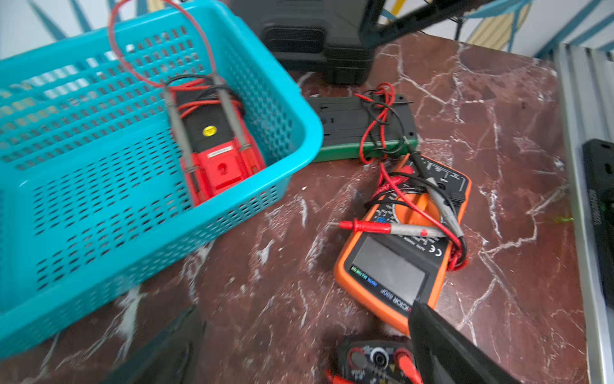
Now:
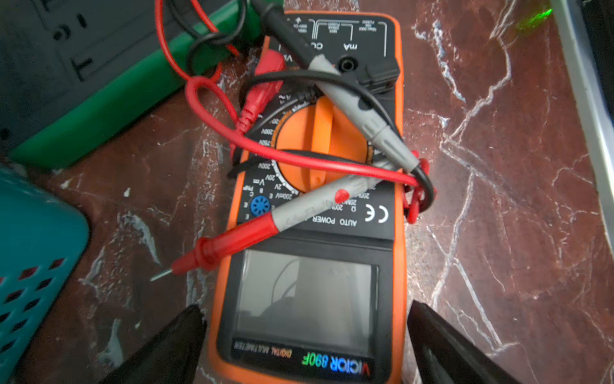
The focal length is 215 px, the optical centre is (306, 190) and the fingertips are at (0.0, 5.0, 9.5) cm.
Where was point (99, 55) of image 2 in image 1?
[333, 134]
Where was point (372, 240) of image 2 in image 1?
[430, 259]
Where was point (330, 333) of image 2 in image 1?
[396, 288]
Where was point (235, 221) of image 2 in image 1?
[368, 221]
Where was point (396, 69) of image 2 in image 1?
[463, 198]
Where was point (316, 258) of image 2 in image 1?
[399, 255]
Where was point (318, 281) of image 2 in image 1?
[397, 265]
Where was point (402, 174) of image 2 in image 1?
[455, 236]
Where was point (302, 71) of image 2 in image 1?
[422, 179]
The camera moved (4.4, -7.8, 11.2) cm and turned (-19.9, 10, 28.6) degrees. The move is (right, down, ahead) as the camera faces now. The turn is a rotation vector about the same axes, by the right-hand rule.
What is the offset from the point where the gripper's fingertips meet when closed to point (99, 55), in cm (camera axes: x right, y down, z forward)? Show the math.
In image 1: (333, 134)
Lens distortion: small
With the camera's turn undone = (333, 134) rotated by (19.9, -10, -28.6) degrees = (242, 47)
Parallax in x = 242 − 99 = 143 px
Pixels from centre = 242 − 306 = -64 px
Depth = (focal length × move right − pixels from centre × move ahead) ÷ parallax = (215 × 4.4 − (-64) × 11.2) ÷ 143 = (946 − (-716.8)) ÷ 143 = 1662.8 ÷ 143 = 11.6 cm
Right of the camera ≈ -11.2 cm
Down from the camera ≈ -6.9 cm
Offset = (right, down, depth) − fingertips = (-11.2, -6.9, 11.6) − (0.0, 5.0, 9.5) = (-11.2, -11.9, 2.1) cm
Would the fingertips close on that exact spot? no
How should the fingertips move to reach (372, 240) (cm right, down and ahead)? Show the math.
In image 1: (430, 259)
Lens distortion: small
With the camera's turn undone = (430, 259) rotated by (19.9, -10, -28.6) degrees = (383, 130)
Parallax in y = 130 − 240 = -110 px
Pixels from centre = 130 − 190 = -60 px
Depth = (focal length × move down − pixels from centre × move ahead) ÷ parallax = (215 × (-7.8) − (-60) × 11.2) ÷ (-110) = (-1677 − (-672)) ÷ (-110) = -1005 ÷ (-110) = 9.1 cm
Right of the camera = (x − centre x) × depth ÷ focal length = (372 − 306) × 9.1 ÷ 215 = 2.8 cm
Down from the camera = (y − centre y) × depth ÷ focal length = (240 − 190) × 9.1 ÷ 215 = 2.1 cm
Offset = (right, down, depth) − fingertips = (2.8, 2.1, 9.1) − (0.0, 5.0, 9.5) = (2.8, -2.9, -0.4) cm
Would the fingertips close on that exact spot? no
